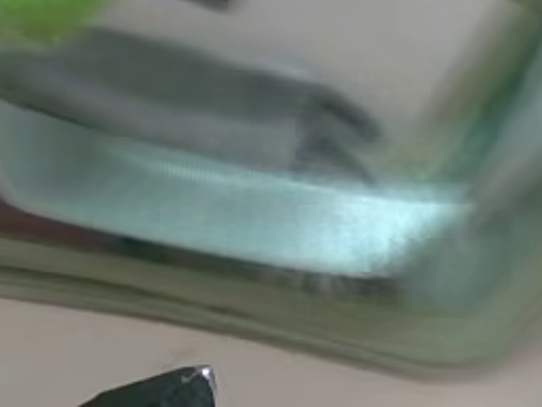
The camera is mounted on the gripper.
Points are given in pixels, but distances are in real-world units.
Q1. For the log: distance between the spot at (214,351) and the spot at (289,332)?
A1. 2.6 centimeters

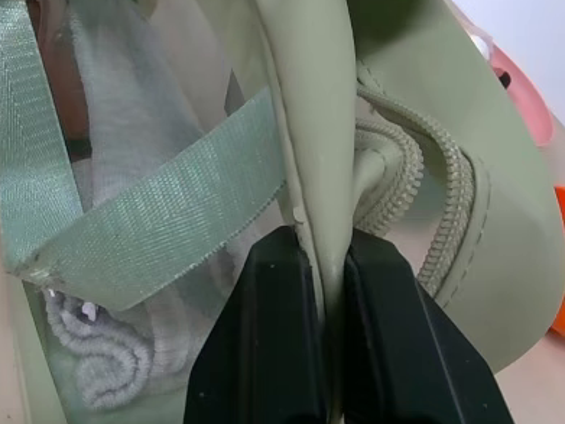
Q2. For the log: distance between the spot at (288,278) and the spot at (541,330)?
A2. 6.7 centimeters

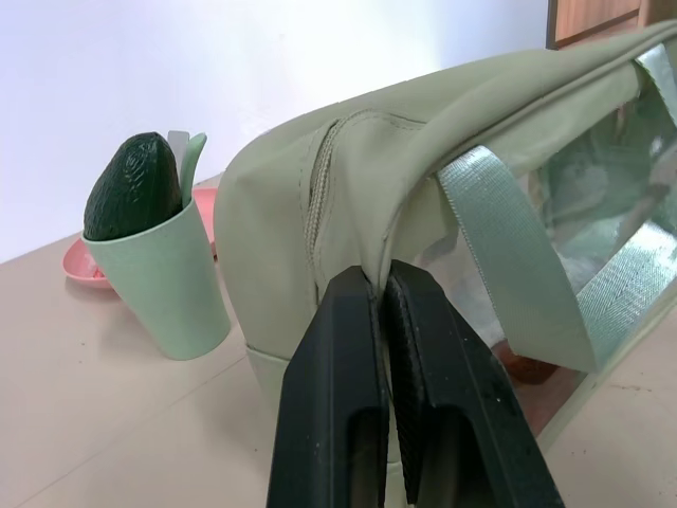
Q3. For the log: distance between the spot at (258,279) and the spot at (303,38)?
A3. 67.9 centimeters

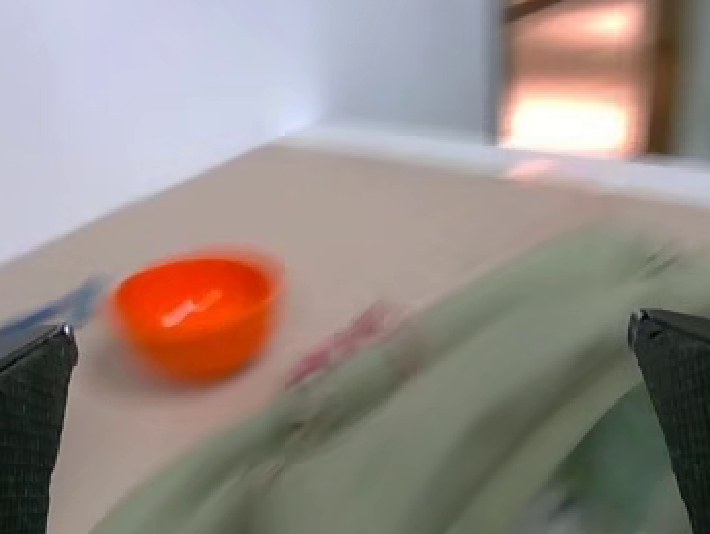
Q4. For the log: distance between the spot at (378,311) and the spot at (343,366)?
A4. 34.6 centimeters

